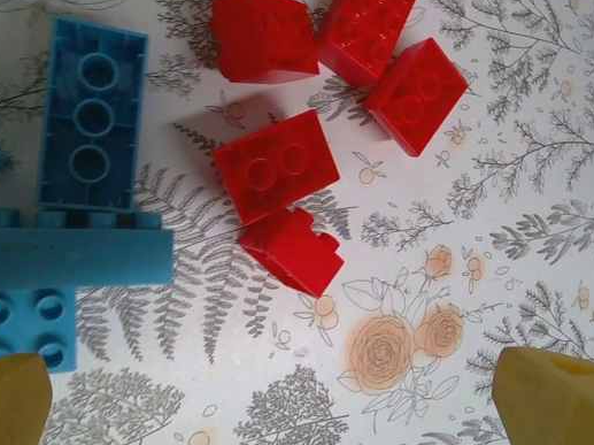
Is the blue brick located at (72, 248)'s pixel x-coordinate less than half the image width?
Yes.

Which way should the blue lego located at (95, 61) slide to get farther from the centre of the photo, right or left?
Left.

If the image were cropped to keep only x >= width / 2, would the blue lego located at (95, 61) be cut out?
Yes.

